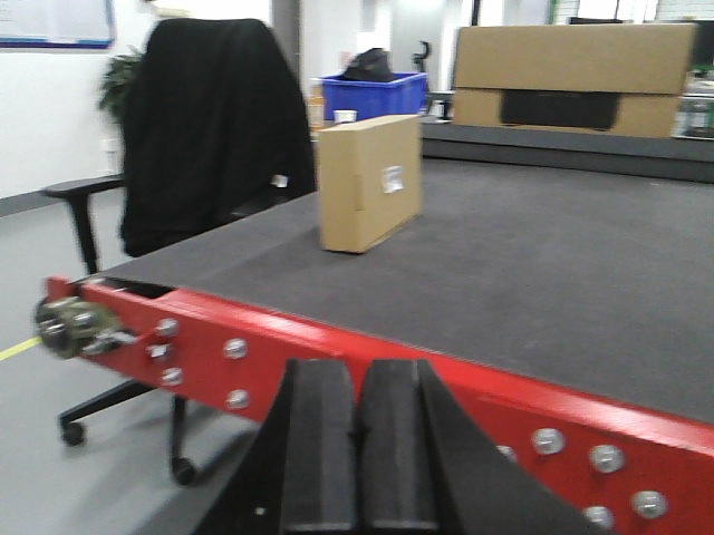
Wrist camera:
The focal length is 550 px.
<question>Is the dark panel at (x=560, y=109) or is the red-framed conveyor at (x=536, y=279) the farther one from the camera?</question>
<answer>the dark panel</answer>
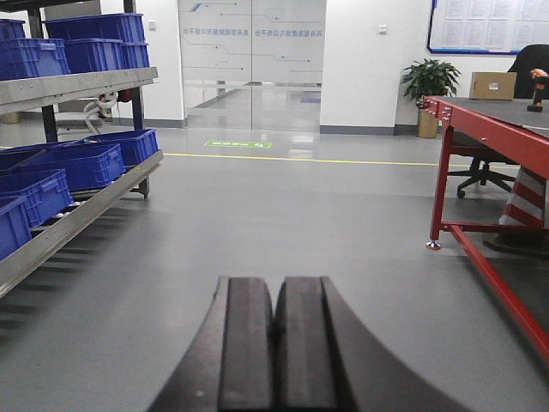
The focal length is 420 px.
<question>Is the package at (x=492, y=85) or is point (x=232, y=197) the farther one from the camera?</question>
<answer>point (x=232, y=197)</answer>
